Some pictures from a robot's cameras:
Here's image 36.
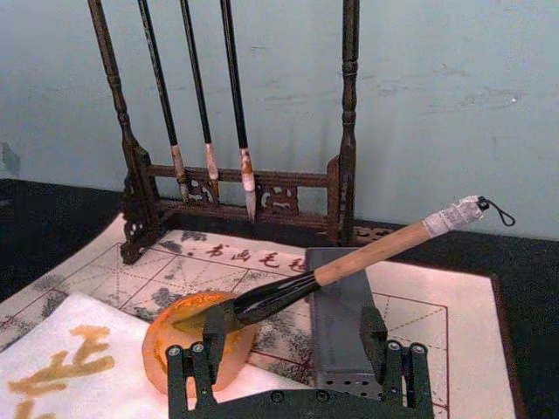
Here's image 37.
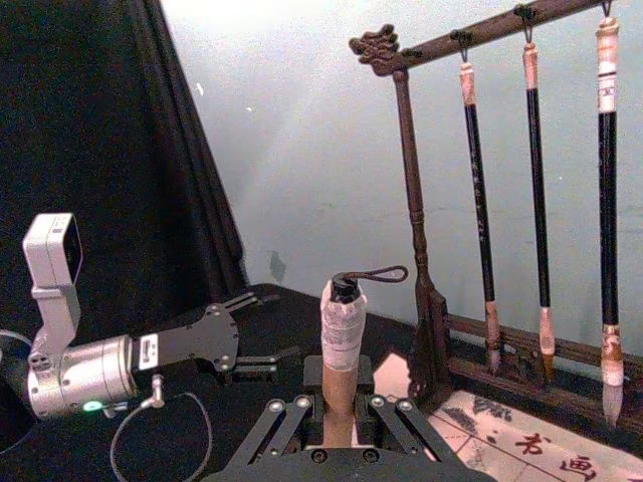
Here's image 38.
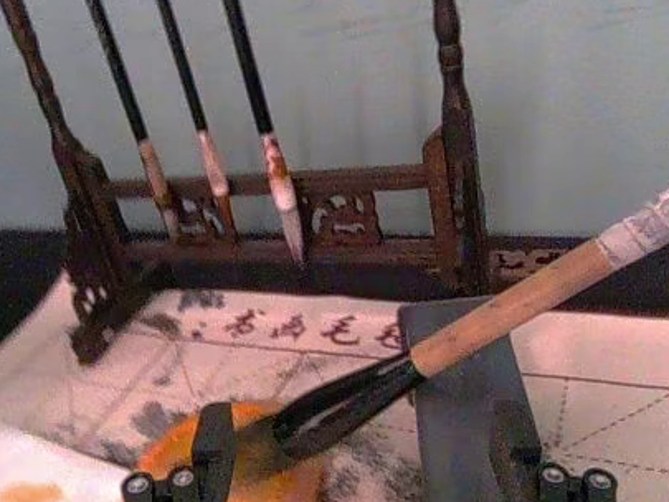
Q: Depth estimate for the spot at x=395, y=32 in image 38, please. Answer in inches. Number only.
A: 16.6
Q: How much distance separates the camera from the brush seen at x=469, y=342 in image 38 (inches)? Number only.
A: 9.5
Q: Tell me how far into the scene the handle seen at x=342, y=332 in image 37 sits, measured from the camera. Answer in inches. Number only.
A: 4.7
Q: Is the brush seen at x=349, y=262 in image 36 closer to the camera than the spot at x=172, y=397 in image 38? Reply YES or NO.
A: YES
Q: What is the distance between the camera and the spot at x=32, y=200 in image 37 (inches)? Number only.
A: 31.4
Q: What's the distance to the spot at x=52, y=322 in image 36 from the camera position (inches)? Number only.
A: 13.2
